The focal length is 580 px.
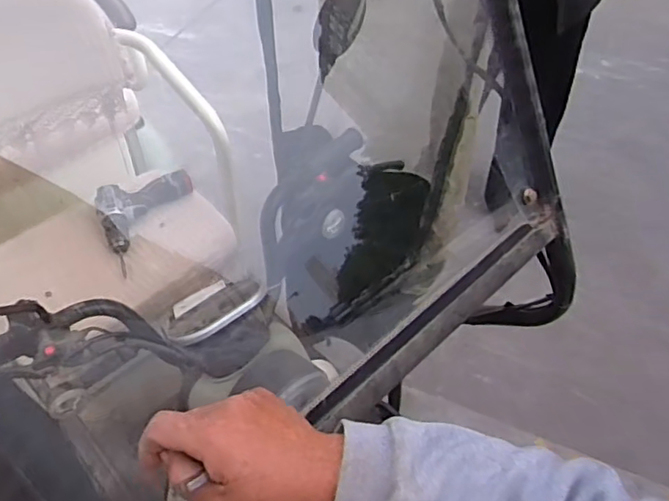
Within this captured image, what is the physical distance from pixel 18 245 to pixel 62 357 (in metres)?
0.661

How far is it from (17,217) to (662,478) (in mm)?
1904

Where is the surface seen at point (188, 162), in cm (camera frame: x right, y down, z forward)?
(-51.0, -30.8, 200.8)

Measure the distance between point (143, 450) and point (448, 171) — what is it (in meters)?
0.556

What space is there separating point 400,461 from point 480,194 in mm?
521

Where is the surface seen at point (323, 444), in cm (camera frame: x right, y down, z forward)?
(-0.8, 13.2, 39.3)

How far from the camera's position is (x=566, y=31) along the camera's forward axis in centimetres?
169.8

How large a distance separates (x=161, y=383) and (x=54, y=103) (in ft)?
2.075

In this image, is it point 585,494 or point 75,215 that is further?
point 75,215

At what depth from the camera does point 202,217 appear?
1.282m

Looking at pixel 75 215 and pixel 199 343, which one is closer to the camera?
pixel 199 343

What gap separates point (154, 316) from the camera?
1.123 m

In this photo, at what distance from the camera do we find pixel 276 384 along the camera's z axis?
83.9 centimetres

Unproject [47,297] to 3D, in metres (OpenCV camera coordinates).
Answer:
(-0.558, 0.092, 1.119)

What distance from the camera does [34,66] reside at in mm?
1119

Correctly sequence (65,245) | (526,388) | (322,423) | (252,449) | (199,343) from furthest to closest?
(526,388) → (65,245) → (199,343) → (322,423) → (252,449)

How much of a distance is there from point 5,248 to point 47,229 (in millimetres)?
87

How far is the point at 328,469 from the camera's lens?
37.3 centimetres

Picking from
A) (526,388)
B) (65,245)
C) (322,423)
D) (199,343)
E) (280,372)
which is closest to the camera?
(322,423)

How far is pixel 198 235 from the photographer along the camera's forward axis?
1272mm

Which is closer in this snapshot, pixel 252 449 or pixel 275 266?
pixel 252 449

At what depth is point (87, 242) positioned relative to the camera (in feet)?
3.915

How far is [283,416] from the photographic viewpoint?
39.7 centimetres
